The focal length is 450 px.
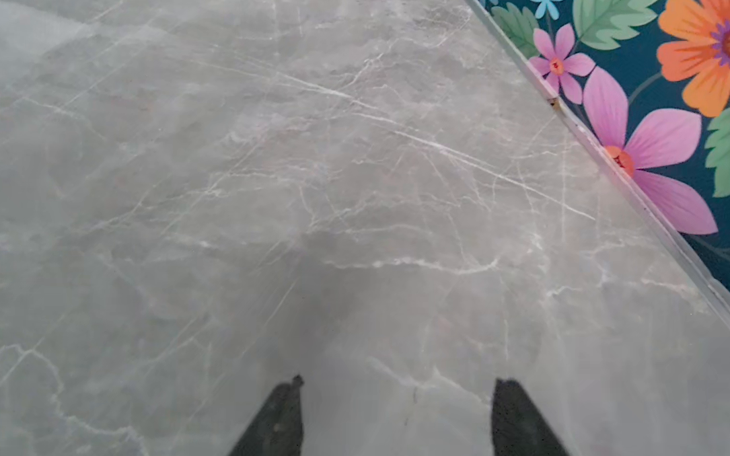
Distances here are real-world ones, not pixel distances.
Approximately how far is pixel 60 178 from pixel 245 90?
8.9cm

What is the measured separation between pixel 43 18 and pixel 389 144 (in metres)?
0.192

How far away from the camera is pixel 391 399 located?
0.631ft

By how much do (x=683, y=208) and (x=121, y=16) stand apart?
36.2cm

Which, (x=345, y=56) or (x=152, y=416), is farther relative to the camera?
(x=345, y=56)

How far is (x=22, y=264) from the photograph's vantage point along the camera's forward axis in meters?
0.189

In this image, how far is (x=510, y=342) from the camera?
208mm

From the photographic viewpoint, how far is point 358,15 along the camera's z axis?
0.272m

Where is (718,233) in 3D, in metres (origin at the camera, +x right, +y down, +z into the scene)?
(0.225, 0.002, 0.280)

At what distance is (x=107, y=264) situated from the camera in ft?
0.636

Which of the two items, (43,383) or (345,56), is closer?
(43,383)

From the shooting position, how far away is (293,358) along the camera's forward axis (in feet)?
0.631

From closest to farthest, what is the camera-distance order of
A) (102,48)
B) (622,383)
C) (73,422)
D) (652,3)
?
(73,422), (622,383), (102,48), (652,3)

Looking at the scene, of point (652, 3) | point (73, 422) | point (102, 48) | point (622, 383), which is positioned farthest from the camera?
point (652, 3)

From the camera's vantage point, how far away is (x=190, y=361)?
0.611 ft

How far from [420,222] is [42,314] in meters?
0.156

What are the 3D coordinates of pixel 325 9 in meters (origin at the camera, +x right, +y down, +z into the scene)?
(-0.024, -0.129, 0.269)

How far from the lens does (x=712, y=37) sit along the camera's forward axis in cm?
23.5

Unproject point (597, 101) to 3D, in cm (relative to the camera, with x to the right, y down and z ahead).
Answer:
(17.0, -8.7, 31.3)

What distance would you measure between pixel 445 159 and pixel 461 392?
105 millimetres

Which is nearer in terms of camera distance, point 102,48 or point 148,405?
point 148,405

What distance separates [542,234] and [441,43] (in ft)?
0.422

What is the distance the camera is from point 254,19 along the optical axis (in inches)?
10.05
